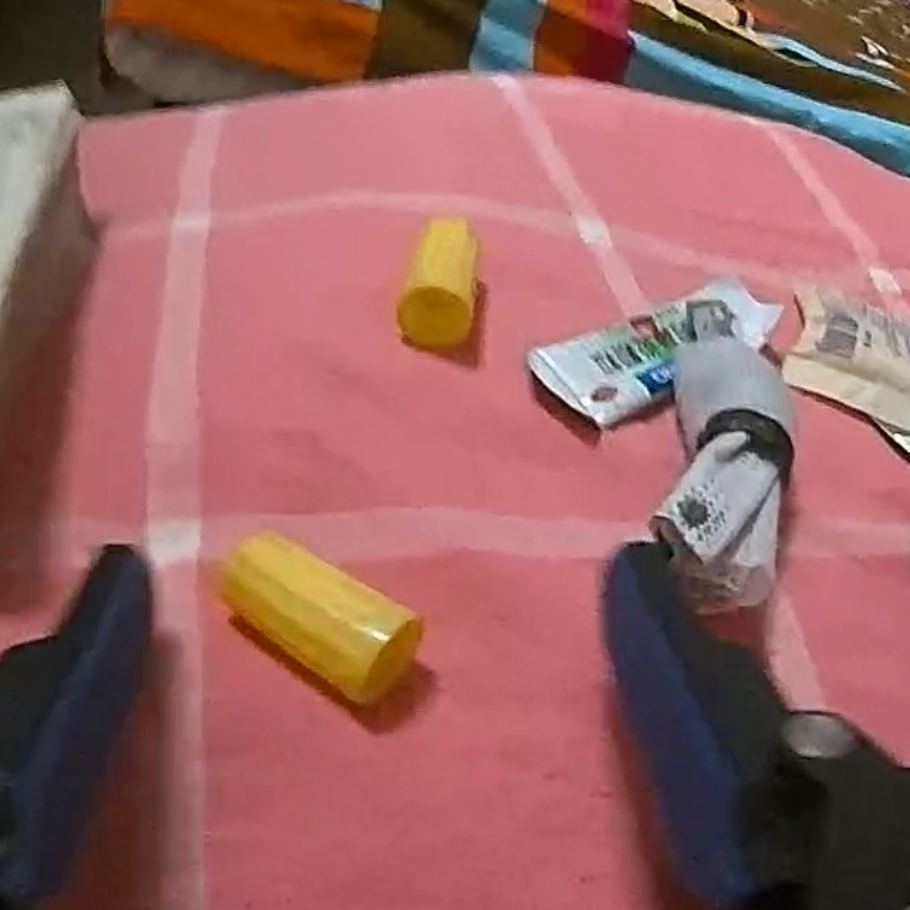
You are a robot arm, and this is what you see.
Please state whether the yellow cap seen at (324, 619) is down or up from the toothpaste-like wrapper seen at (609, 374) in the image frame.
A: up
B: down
B: down

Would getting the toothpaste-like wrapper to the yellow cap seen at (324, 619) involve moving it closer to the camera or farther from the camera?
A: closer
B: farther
A: closer

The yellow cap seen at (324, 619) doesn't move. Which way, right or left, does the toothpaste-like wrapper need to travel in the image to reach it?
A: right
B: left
B: left

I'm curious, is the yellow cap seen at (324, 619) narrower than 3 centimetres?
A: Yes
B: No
A: Yes

